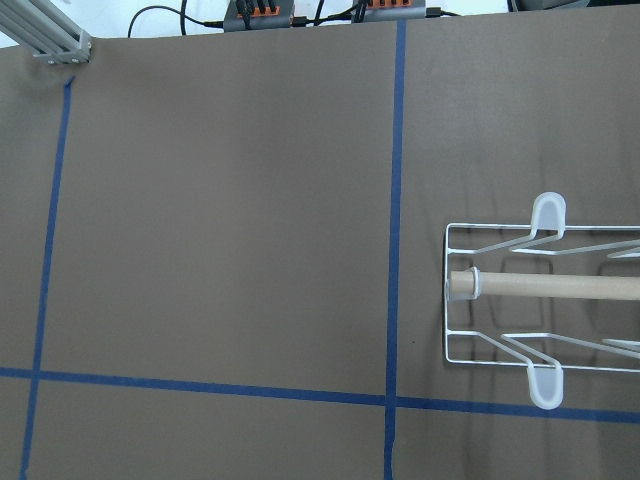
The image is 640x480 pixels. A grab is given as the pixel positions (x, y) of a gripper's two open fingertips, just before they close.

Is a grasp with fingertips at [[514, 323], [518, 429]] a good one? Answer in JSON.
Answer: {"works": true}

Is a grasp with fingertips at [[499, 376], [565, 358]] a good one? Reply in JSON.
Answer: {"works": true}

